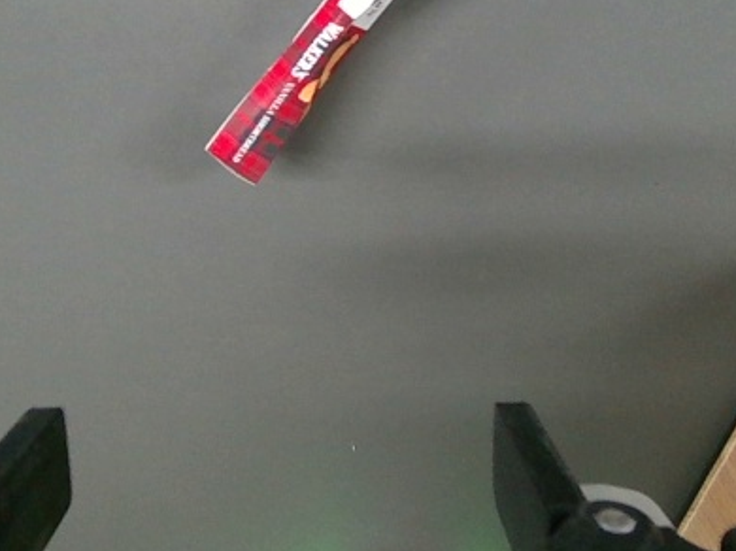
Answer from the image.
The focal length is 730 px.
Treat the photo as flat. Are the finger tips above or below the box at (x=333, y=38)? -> In the photo, the finger tips are below the box at (x=333, y=38).
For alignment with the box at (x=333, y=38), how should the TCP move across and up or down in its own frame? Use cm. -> The gripper should go 1.6 cm right and 8.7 cm up.
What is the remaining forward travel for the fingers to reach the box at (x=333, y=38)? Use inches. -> About 12.0 in.
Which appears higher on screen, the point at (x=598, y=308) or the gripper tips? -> The point at (x=598, y=308) is higher in the photo.
